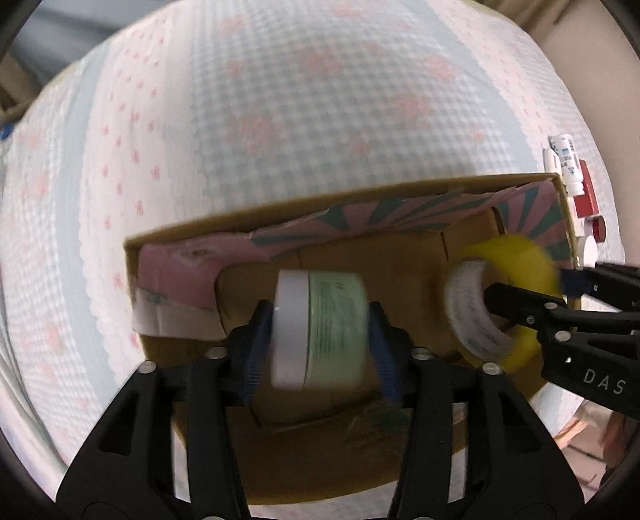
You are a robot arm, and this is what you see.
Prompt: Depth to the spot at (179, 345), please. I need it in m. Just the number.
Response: 0.115

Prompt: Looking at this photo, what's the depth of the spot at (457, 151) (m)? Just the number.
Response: 0.227

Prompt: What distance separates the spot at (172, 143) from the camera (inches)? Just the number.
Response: 7.7

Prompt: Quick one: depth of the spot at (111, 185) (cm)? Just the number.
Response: 18.5

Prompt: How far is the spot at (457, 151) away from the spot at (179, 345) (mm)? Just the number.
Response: 302

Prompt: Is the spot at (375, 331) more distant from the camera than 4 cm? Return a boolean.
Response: True

